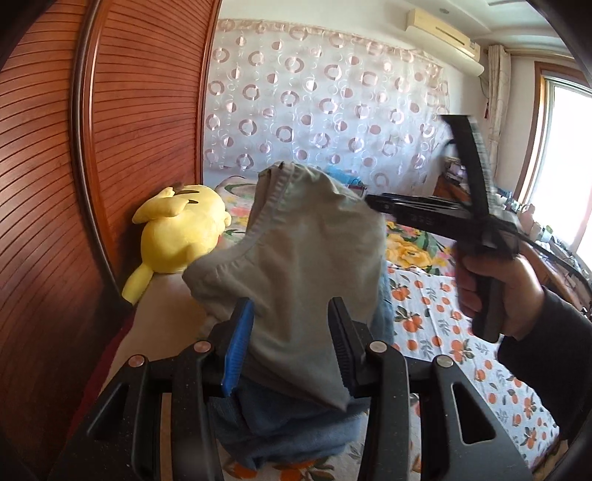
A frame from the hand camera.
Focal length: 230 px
the surface at <357, 104> to the surface at <157, 271> straight line (m): 1.92
range the surface at <265, 179> to the surface at <310, 381> (m): 0.20
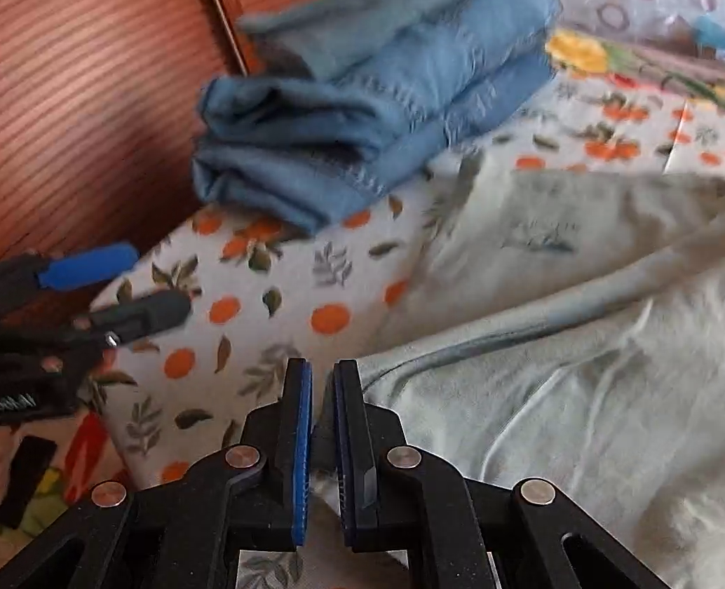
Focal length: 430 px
the surface at <8, 11> to the surface at <155, 306> straight line (m): 0.68
range the surface at <319, 174> to the surface at <233, 466> (m): 0.14
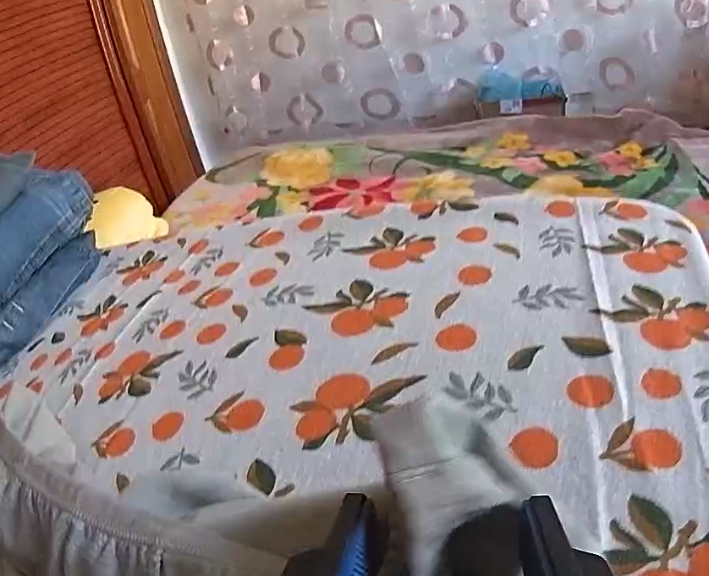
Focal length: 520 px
the surface at <633, 26> to the surface at <524, 71> straight line (m): 0.47
range the surface at <504, 172> to the surface at <359, 520> (m): 1.12
